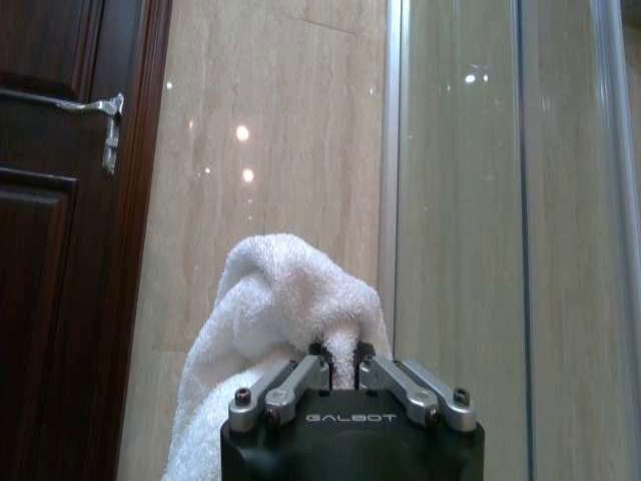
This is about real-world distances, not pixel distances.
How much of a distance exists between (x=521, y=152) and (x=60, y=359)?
86.1cm

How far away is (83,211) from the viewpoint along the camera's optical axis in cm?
70.1

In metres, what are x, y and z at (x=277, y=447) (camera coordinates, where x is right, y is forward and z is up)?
(-0.016, 0.110, -0.052)

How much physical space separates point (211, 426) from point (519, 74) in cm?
43.0

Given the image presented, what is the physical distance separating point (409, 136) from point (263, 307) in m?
0.586

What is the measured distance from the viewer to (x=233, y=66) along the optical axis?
27.83 inches

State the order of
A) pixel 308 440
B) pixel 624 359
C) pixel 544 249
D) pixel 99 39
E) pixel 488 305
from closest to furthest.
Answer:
pixel 308 440
pixel 624 359
pixel 544 249
pixel 488 305
pixel 99 39

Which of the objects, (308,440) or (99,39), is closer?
(308,440)

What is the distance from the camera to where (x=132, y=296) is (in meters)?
0.600

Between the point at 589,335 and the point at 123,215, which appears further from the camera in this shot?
the point at 123,215

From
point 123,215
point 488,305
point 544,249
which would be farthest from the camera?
point 123,215

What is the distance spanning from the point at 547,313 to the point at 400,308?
0.361m

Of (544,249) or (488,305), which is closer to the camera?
(544,249)

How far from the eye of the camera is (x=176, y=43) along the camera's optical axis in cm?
68.8

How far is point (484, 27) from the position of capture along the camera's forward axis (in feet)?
1.523

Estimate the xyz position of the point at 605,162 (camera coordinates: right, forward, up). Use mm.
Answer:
(270, 310, 58)

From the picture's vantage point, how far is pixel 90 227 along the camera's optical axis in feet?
2.297

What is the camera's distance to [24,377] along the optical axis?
0.650 m

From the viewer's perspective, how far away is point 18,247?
671 mm

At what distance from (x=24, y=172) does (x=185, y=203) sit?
0.362 meters

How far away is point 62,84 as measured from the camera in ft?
2.363

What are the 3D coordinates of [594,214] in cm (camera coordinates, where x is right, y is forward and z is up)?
(26.0, 31.1, 2.1)

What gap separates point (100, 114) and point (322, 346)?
2.561 feet
